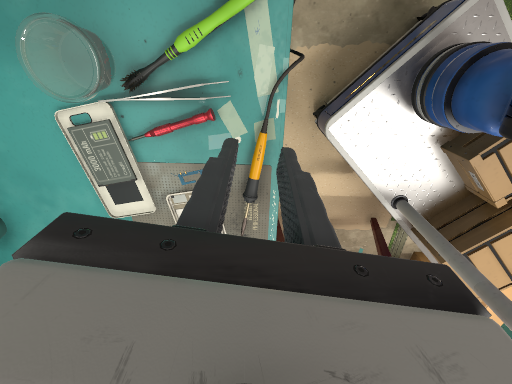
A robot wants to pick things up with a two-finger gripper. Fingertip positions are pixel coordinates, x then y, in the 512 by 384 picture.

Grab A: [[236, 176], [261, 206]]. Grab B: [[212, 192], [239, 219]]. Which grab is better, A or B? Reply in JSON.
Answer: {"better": "A", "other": "finger_hits_object"}

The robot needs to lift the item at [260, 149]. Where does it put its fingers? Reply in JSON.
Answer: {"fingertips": [[243, 157], [271, 163]]}

